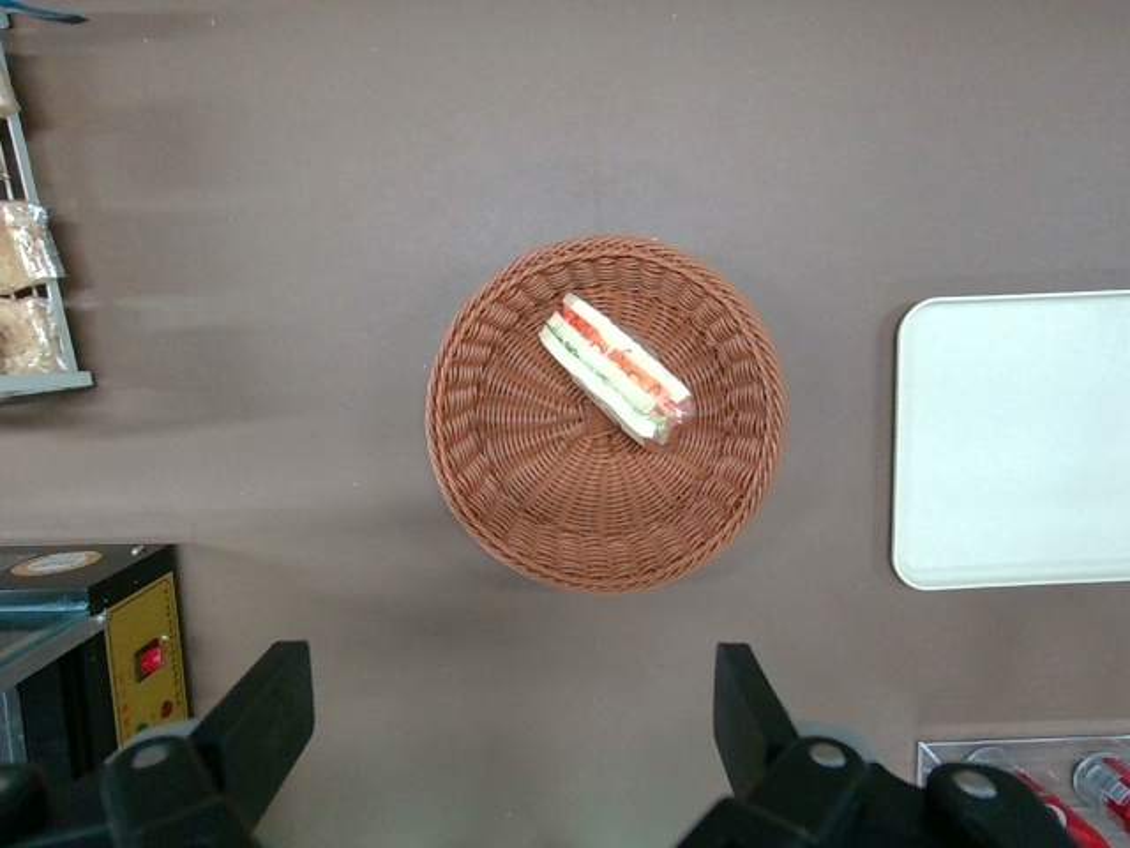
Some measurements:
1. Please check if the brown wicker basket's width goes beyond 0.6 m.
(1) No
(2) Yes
1
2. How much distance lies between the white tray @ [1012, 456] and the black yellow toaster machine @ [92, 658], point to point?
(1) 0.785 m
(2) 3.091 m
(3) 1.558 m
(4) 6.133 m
1
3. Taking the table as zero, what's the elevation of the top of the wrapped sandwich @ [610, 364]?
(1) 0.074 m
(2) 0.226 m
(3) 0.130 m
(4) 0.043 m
3
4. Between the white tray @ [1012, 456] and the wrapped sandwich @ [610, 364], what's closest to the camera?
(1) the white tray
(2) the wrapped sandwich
2
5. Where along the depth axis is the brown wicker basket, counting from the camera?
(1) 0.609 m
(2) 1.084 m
1
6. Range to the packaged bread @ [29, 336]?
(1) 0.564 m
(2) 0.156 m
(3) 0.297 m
1
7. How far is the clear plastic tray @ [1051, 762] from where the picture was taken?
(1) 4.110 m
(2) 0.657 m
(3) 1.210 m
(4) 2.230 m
2
